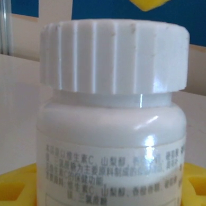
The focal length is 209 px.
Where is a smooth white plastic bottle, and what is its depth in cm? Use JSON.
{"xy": [109, 139], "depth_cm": 4.9}
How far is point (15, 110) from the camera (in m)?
0.41
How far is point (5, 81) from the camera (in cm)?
51.6
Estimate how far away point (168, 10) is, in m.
0.57
